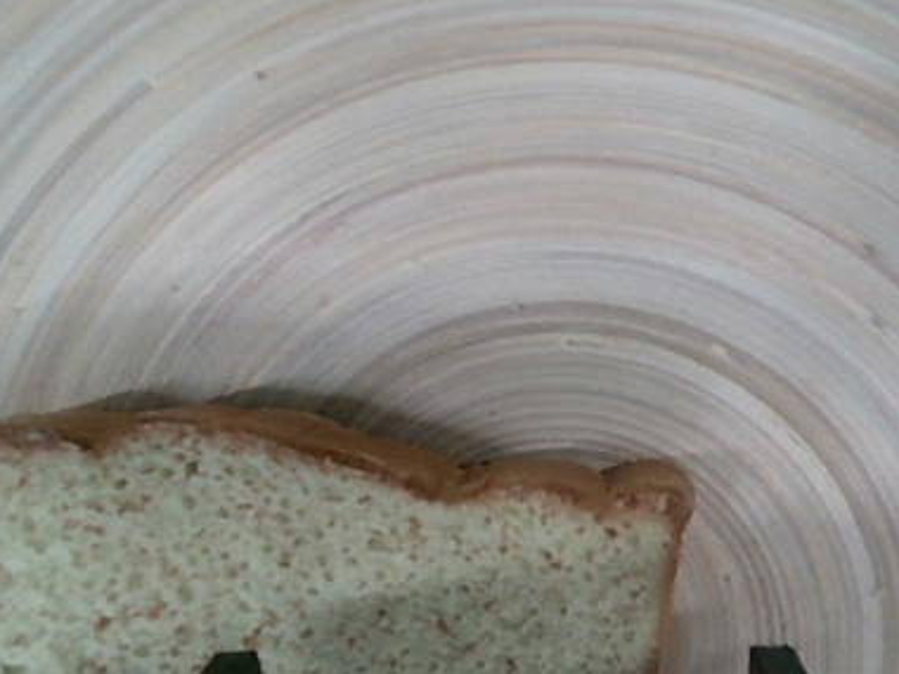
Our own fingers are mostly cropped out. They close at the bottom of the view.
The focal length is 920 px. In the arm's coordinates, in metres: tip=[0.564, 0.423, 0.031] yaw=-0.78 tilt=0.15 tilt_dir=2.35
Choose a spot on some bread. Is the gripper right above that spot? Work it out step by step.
Bread: at (453, 625)
Going straight down, the gripper lands at: (506, 672)
Gap right in the image ≈ -0.009 m
Gap up in the image ≈ 0.011 m
Image right, in the arm's axes = (cos(yaw), sin(yaw)) = (cos(-0.78), sin(-0.78)) = (0.711, -0.703)
Image up, in the arm's axes = (-sin(yaw), cos(yaw)) = (0.703, 0.711)
Move = gap right × image right + gap up × image up = -0.009 × (0.711, -0.703) + 0.011 × (0.703, 0.711) = (0.001, 0.014) m
Target = tip + move = (0.564, 0.423) + (0.001, 0.014) = (0.565, 0.437) m
Distance to move = √(0.001² + 0.014²) = 0.014 m
Lined up (within 0.02 m)? 0.014 < 0.02, so yes
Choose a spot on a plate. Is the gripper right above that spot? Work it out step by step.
Plate: at (741, 124)
Going straight down, the gripper lands at: (506, 672)
Gap right in the image ≈ 0.041 m
Gap up in the image ≈ 0.097 m
Image right, in the arm's axes = (cos(yaw), sin(yaw)) = (cos(-0.78), sin(-0.78)) = (0.711, -0.703)
Image up, in the arm's axes = (-sin(yaw), cos(yaw)) = (0.703, 0.711)
Move = gap right × image right + gap up × image up = 0.041 × (0.711, -0.703) + 0.097 × (0.703, 0.711) = (0.097, 0.040) m
Target = tip + move = (0.564, 0.423) + (0.097, 0.040) = (0.661, 0.463) m
Distance to move = √(0.097² + 0.040²) = 0.105 m
Lined up (within 0.02 m)? 0.105 ≥ 0.02, so no
